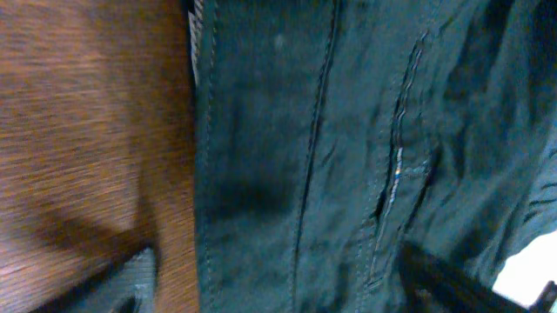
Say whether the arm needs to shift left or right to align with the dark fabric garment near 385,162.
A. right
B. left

A

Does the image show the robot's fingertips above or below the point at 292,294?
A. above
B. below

A

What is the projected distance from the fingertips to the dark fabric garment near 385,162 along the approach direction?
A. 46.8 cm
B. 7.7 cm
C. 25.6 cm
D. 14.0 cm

B

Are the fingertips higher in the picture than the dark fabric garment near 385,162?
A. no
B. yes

A

